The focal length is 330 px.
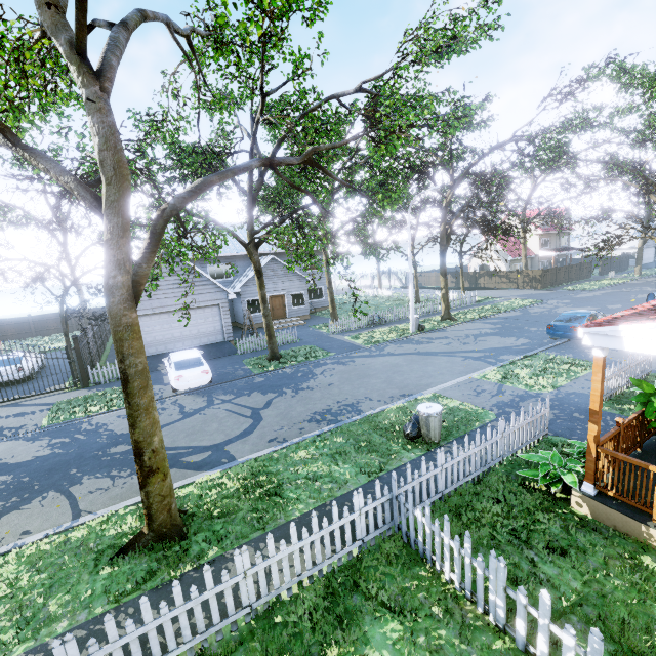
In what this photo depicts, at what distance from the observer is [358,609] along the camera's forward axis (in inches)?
188

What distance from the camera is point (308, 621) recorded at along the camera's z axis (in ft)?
15.1

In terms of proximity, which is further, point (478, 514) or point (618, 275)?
point (618, 275)

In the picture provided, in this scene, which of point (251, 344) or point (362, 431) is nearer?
point (362, 431)

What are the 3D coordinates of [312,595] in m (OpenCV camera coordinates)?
(-0.24, 4.08, 5.01)

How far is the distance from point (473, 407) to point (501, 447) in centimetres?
323

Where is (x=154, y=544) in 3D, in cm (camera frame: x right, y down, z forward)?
(-337, 420, 636)

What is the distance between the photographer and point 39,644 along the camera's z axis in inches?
187

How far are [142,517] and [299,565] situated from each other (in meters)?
4.24

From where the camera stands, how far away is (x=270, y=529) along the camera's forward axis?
21.2ft

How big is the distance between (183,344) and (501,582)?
772 inches

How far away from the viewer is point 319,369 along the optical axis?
16.2 metres

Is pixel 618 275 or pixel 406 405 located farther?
pixel 618 275

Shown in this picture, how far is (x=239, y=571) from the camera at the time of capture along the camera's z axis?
4.61 m

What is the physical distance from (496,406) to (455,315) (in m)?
16.6

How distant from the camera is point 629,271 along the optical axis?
45875 millimetres

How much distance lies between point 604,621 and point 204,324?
66.7 feet

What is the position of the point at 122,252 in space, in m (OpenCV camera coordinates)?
(-3.39, -1.24, 5.41)

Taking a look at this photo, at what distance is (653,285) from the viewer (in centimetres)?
3241

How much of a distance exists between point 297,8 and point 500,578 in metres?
13.9

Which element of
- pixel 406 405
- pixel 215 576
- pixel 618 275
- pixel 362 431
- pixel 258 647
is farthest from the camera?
pixel 618 275

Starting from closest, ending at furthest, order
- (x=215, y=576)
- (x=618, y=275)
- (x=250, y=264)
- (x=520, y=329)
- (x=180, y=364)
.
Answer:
(x=215, y=576) → (x=180, y=364) → (x=520, y=329) → (x=250, y=264) → (x=618, y=275)

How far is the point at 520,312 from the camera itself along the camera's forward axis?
2553cm
